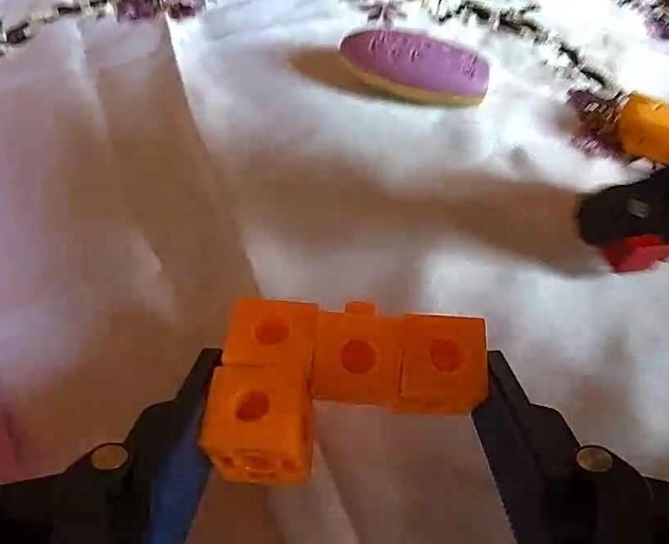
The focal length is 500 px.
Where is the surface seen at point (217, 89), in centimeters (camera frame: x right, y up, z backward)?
(-5.7, 8.7, -22.5)

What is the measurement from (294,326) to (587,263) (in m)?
0.124

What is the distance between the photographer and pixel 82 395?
139mm

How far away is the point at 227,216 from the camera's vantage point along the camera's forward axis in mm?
182

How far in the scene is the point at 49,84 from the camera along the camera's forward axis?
22.5 centimetres

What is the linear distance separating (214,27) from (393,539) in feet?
0.878

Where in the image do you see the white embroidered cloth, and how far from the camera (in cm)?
[354,188], 19.4 cm

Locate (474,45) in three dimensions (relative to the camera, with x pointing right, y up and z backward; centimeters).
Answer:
(8.2, 13.1, -26.3)

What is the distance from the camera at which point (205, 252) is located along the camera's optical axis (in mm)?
172

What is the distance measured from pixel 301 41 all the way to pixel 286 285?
0.158 metres

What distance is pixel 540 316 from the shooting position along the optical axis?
163 millimetres

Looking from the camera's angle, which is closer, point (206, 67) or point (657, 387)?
point (657, 387)

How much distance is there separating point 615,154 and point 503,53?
93 millimetres

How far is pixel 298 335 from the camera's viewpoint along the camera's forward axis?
0.369 ft

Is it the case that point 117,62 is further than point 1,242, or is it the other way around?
point 117,62

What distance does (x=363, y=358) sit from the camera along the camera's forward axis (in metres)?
0.113

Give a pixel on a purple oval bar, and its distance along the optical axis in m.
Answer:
(415, 66), 0.212 m

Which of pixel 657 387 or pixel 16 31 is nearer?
pixel 657 387

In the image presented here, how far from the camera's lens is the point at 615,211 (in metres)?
0.144
